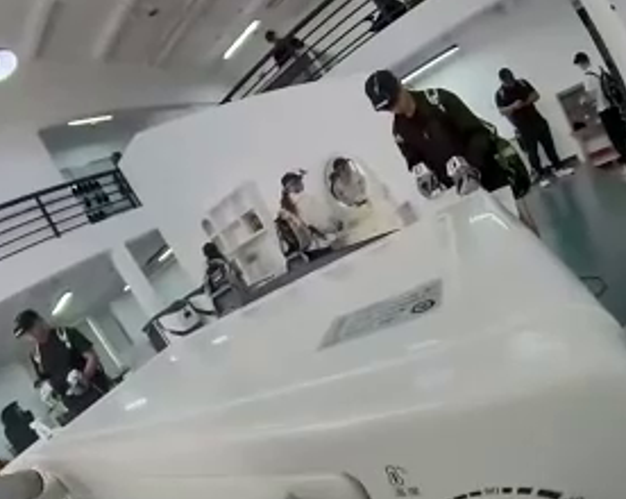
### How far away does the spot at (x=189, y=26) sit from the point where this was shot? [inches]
231.5

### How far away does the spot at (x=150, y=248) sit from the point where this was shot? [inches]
198.7

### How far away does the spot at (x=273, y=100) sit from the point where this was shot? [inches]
149.2

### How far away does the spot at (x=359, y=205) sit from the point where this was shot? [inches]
146.1

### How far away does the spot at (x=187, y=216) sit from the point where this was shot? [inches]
180.5

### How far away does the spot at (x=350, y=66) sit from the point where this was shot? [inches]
173.3

